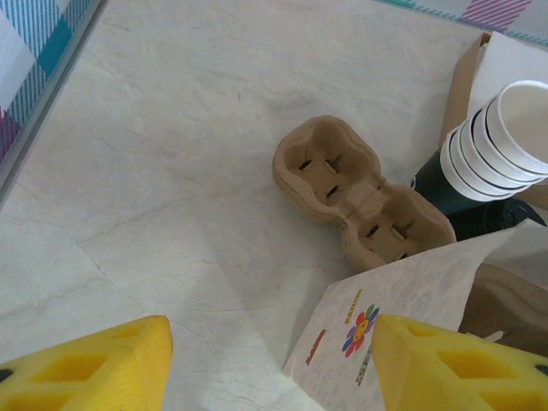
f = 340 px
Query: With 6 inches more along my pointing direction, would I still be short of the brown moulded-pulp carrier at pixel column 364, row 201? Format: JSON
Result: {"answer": true}
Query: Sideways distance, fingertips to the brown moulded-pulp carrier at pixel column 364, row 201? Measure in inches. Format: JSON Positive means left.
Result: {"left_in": -4.0}
